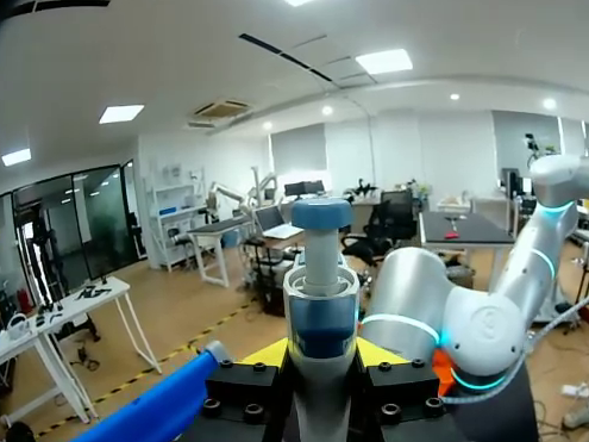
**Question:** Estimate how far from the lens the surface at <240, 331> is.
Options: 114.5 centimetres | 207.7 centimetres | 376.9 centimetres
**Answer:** 207.7 centimetres

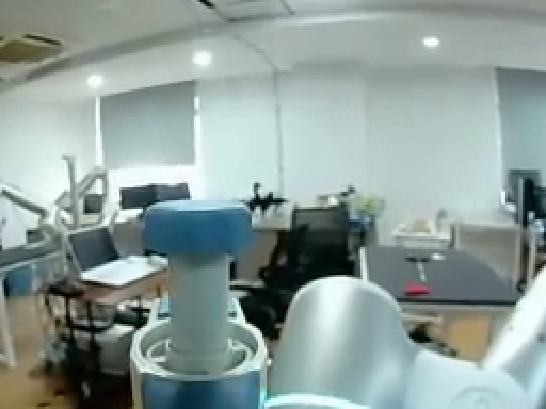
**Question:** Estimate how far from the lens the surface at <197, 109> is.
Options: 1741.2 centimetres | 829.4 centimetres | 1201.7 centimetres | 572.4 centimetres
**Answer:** 572.4 centimetres

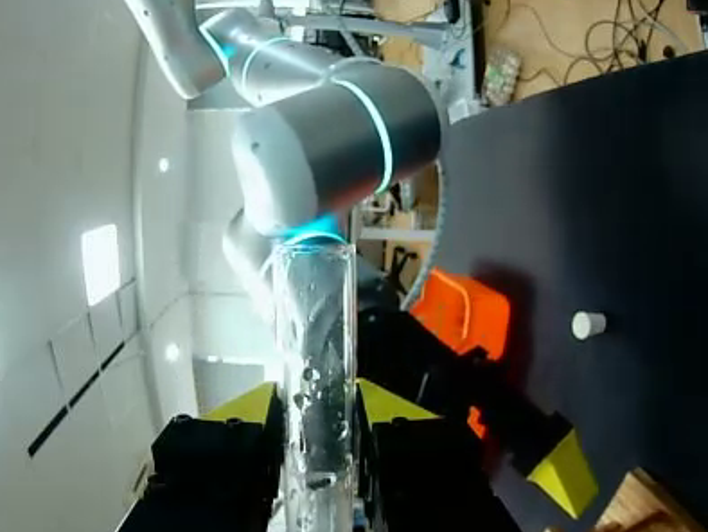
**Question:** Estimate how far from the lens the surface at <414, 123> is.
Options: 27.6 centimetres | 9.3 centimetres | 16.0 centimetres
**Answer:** 27.6 centimetres

